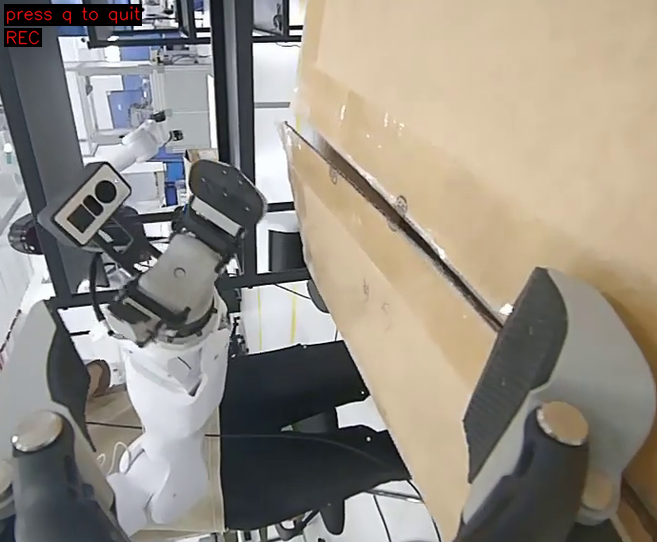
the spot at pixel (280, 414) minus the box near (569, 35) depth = 85.3 cm
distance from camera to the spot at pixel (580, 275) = 9.9 cm
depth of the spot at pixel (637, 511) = 9.2 cm
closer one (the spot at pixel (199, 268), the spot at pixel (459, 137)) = The spot at pixel (459, 137)
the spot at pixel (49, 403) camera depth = 8.0 cm
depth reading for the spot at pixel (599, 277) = 9.5 cm
